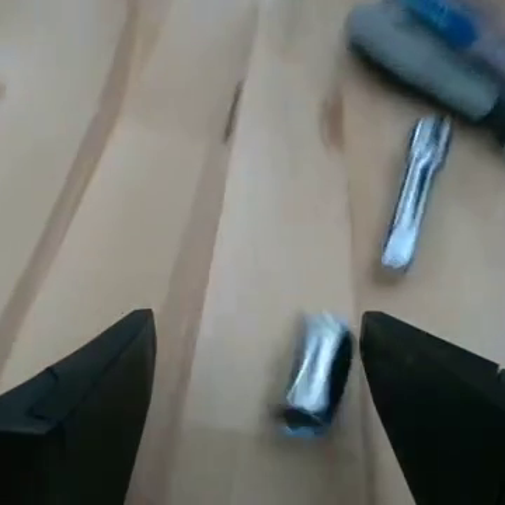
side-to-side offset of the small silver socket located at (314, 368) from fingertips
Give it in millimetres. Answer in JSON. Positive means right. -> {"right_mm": 12}
